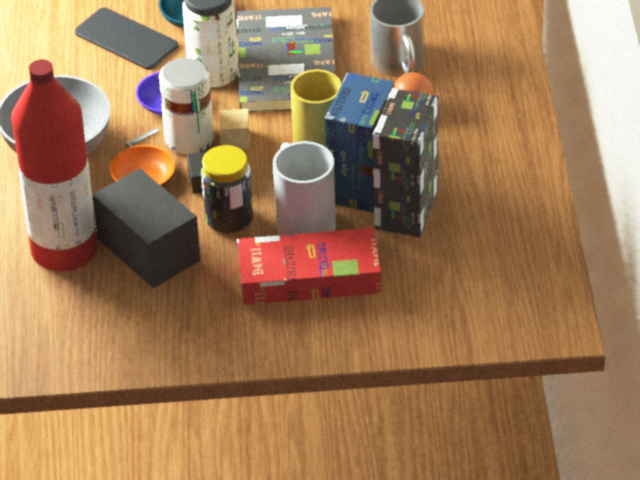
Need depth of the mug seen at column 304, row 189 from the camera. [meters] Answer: Approx. 3.47 meters.
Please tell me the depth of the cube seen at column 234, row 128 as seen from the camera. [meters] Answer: Approx. 3.66 meters.
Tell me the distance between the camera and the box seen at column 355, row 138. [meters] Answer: Approx. 3.50 meters.
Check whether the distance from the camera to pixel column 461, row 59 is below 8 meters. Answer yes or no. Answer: Yes.
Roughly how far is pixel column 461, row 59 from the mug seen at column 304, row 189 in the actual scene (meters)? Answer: Approx. 0.44 meters.
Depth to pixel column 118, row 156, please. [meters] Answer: Approx. 3.65 meters.
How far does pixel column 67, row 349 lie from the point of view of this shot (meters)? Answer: Approx. 3.42 meters.
